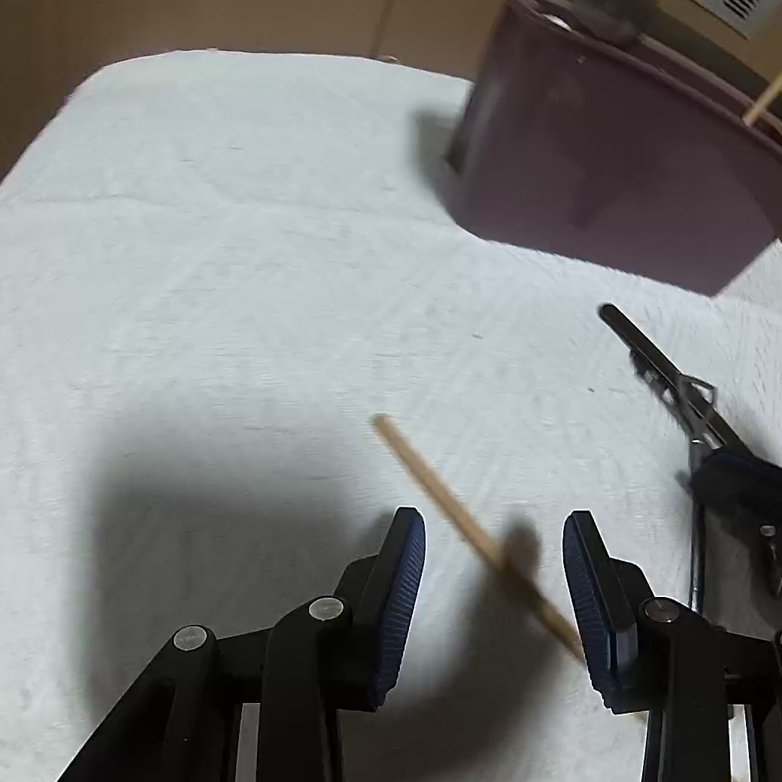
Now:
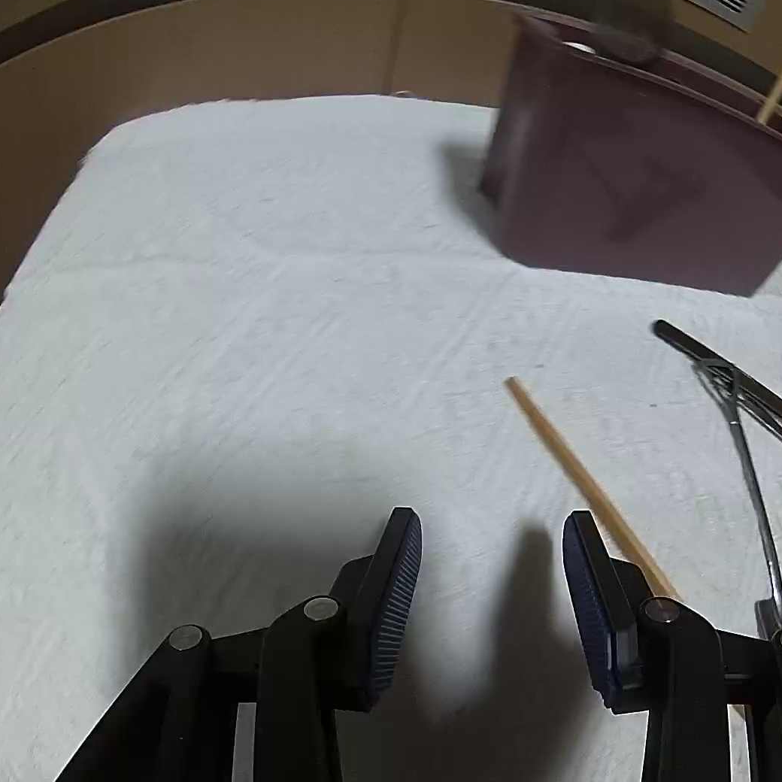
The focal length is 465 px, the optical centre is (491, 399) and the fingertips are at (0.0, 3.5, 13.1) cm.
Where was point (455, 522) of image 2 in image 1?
[367, 483]
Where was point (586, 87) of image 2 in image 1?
[560, 63]
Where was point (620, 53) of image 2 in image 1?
[597, 31]
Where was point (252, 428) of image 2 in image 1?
[179, 368]
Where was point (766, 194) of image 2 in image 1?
[741, 194]
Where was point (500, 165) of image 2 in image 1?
[467, 135]
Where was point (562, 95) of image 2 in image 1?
[534, 68]
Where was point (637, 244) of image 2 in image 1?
[598, 229]
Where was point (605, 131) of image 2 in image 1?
[572, 108]
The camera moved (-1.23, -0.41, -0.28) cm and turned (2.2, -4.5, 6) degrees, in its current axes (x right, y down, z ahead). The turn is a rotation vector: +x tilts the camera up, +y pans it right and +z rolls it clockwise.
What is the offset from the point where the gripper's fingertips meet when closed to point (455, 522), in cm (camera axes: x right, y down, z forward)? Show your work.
Match in image 1: (367, 483)
Lens distortion: too large to triangulate
Depth ≈ 13.6 cm
Right of the camera = (x − centre x) × depth / focal length = (455 − 491) × 13.6 / 465 = -1.1 cm
Down from the camera = (y − centre y) × depth / focal length = (522 − 399) × 13.6 / 465 = 3.6 cm
From the fingertips = (right, down, depth) − fingertips = (-1.1, 3.6, 13.6) − (0.0, 3.5, 13.1) = (-1.1, 0.1, 0.5) cm
Is that point where the fingertips would close? yes
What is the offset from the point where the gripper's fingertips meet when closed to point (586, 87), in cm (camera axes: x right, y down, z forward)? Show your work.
Match in image 1: (560, 63)
Lens distortion: too large to triangulate
Depth ≈ 13.4 cm
Right of the camera ≈ 3.3 cm
Down from the camera ≈ -11.0 cm
From the fingertips = (right, down, depth) − fingertips = (3.3, -11.0, 13.4) − (0.0, 3.5, 13.1) = (3.3, -14.5, 0.3) cm
Is that point where the fingertips would close? no
